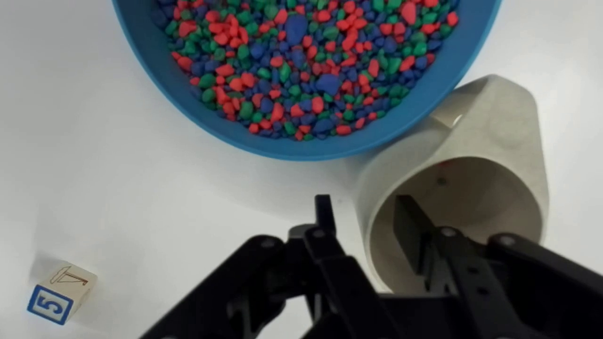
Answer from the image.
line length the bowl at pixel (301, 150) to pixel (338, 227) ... 11cm.
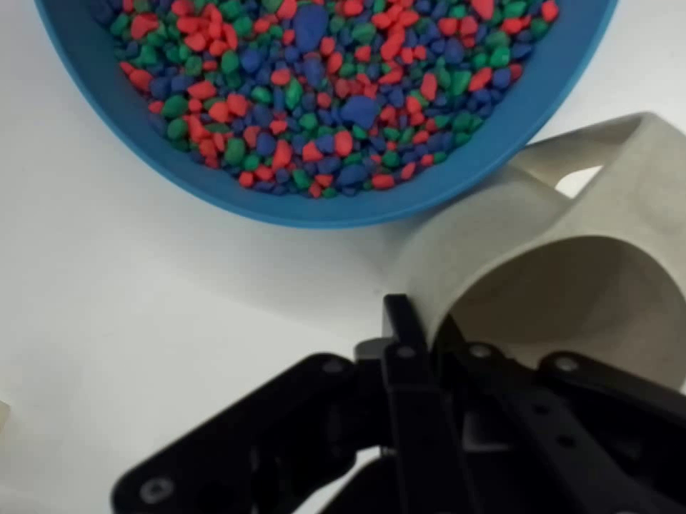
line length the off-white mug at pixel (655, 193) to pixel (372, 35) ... 10cm.
